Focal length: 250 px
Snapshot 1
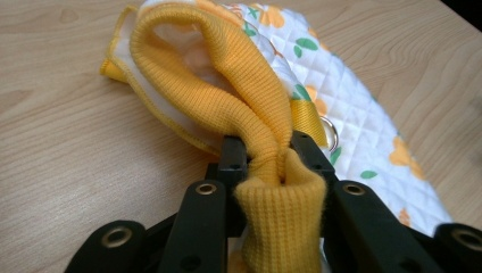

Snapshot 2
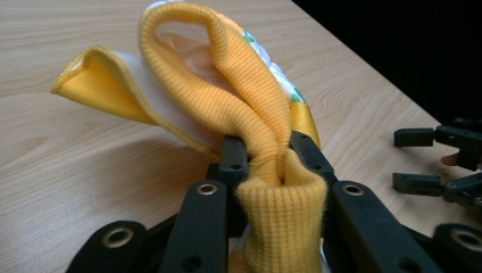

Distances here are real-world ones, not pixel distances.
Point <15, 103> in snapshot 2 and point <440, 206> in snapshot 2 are 420 mm apart.
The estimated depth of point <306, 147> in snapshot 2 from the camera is 94 mm.
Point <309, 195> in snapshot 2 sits 64 mm from the camera.
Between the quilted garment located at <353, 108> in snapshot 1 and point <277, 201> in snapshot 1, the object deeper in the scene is the quilted garment located at <353, 108> in snapshot 1.
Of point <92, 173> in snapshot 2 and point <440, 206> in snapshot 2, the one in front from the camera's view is point <92, 173> in snapshot 2.
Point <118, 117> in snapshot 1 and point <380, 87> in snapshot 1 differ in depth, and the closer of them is point <118, 117> in snapshot 1.
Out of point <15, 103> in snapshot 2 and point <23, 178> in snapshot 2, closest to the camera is point <23, 178> in snapshot 2.
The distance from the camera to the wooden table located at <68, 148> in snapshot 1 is 130 mm.
